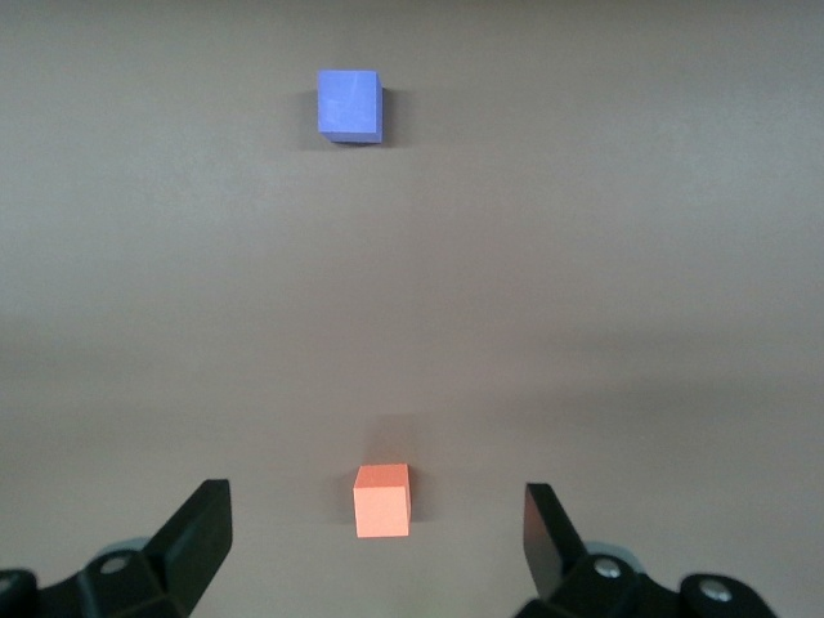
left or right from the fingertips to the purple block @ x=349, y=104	left
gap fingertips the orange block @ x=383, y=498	445 mm
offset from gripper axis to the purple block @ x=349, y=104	left 51 mm / up 225 mm
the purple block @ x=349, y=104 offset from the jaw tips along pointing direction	360 mm
